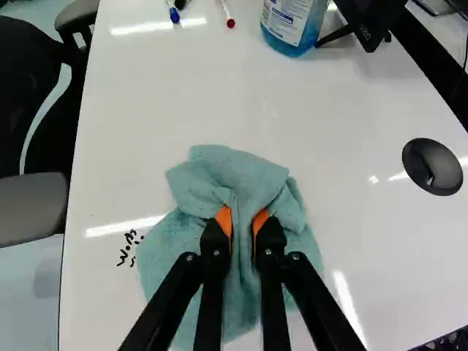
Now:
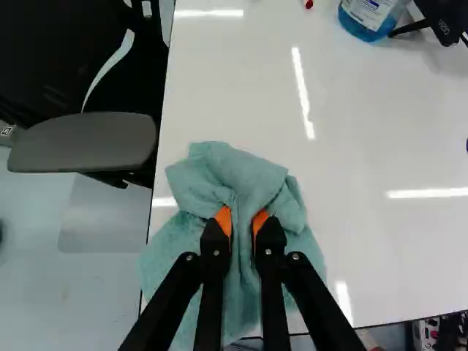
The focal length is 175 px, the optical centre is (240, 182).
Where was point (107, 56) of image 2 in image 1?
[43, 96]
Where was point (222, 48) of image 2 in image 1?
[140, 85]
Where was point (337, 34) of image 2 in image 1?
[261, 52]
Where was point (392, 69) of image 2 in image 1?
[319, 84]
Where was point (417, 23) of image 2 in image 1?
[342, 29]
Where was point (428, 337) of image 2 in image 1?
hidden
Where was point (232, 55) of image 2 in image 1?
[151, 91]
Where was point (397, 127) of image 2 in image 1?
[325, 149]
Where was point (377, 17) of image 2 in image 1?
[295, 32]
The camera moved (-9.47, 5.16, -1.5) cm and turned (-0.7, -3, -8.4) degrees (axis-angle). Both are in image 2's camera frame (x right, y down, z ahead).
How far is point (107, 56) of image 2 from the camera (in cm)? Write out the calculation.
Match in image 1: (43, 96)
Lens distortion: too large to triangulate
Estimated depth ≈ 53.9 cm
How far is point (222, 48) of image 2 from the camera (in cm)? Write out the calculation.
Match in image 1: (140, 85)
Lens distortion: small
Without the rotation = (140, 85) rotated by (0.7, 3, 8.4) degrees = (166, 72)
Shift in x = 166 - 222 = -56 px
Pixels from centre = 166 - 240 = -74 px
Depth = (focal length × move right - pixels from centre × move ahead) / shift = (175 × (-9.47) - (-74) × (-1.5)) / (-56) = (-1657.25 - 111) / (-56) = -1768.25 / (-56) = 31.6 cm
